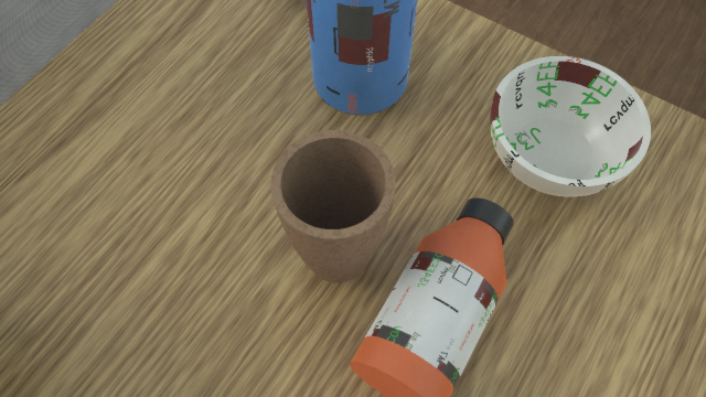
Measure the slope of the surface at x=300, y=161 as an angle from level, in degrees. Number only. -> 88
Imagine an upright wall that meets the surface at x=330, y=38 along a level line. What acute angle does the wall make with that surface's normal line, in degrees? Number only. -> 90
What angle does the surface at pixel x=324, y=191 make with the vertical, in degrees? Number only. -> 8
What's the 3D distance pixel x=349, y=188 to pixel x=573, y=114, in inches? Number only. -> 7
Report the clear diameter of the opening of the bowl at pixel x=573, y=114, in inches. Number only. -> 3
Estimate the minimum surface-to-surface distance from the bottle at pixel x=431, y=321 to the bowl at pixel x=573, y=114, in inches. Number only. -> 1
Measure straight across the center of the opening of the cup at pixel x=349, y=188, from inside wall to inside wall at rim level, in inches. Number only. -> 2
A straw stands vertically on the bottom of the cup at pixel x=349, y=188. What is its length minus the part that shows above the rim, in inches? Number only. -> 3
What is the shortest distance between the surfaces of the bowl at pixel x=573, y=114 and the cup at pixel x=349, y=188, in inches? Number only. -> 3
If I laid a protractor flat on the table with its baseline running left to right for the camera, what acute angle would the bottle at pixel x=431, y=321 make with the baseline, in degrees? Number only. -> 60
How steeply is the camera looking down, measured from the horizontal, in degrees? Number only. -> 62
